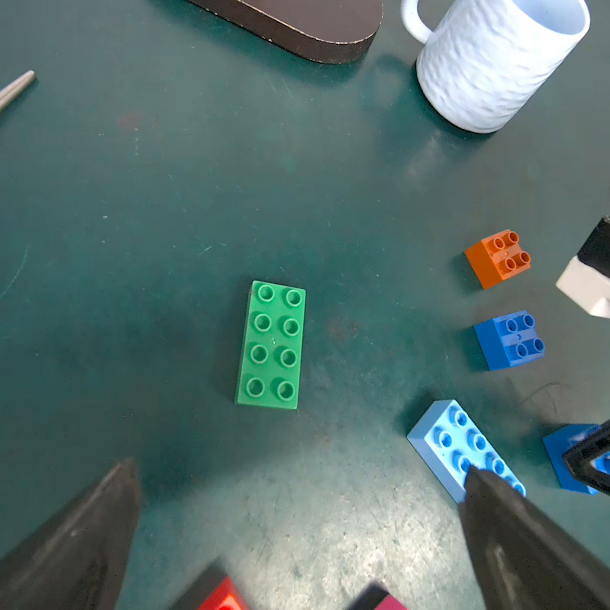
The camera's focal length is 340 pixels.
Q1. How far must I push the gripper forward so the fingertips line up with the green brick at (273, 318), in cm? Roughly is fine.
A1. About 10 cm.

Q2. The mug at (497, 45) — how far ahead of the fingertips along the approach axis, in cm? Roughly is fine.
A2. About 24 cm.

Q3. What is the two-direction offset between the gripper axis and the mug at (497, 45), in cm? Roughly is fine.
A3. Right: 14 cm, up: 13 cm.

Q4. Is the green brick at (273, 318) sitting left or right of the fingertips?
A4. Left.

